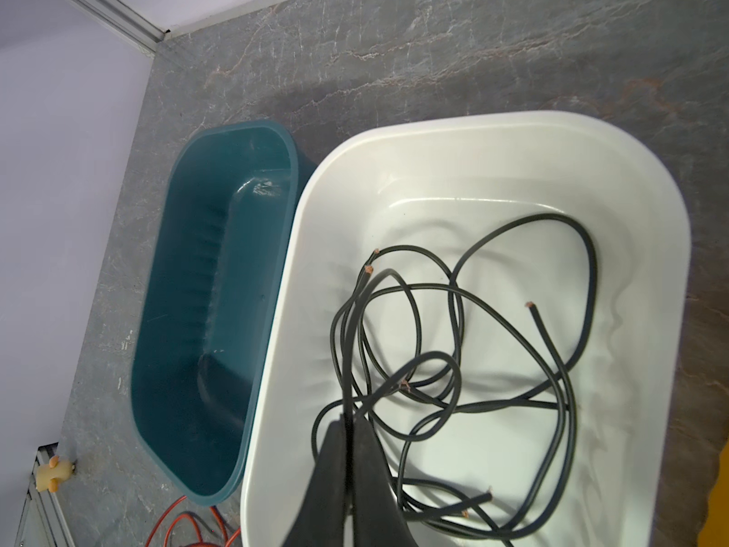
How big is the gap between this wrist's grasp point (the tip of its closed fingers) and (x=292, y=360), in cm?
10.0

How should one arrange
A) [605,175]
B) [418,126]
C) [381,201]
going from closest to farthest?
1. [605,175]
2. [418,126]
3. [381,201]

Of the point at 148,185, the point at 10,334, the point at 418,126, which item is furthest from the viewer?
the point at 10,334

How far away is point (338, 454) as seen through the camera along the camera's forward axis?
0.08 metres

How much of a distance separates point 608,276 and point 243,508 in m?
0.22

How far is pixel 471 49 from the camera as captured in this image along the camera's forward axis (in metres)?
0.20

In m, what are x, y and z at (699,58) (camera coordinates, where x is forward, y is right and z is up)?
(0.148, 0.155, 0.094)

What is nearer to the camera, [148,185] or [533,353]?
[533,353]

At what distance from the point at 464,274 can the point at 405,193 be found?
0.195ft

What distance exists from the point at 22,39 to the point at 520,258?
0.69m

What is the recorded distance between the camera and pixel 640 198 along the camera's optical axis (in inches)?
4.23

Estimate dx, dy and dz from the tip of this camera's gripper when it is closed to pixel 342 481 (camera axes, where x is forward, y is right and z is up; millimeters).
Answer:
(-25, 2, 3)

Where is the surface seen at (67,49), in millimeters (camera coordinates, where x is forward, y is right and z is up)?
(437, -462, 325)

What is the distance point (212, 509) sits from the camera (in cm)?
28.3

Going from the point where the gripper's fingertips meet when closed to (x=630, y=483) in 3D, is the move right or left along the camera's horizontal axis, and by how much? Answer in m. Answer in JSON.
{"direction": "right", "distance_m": 0.086}

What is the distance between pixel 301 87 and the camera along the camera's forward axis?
28.3 cm

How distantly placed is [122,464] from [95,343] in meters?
0.19

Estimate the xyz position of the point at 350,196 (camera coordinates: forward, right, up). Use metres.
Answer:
(0.191, -0.009, 0.046)

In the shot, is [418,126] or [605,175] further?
[418,126]

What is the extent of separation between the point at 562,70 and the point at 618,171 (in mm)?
101

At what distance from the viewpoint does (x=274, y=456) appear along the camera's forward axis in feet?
0.61

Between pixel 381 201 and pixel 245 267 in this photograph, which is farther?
pixel 245 267

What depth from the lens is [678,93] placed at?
151mm

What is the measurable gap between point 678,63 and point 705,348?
12.4cm

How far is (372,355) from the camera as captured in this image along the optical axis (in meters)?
0.21

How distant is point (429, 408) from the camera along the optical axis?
191 millimetres

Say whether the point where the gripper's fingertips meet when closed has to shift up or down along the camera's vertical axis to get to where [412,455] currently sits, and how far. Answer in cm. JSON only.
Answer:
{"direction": "down", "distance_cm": 5.7}
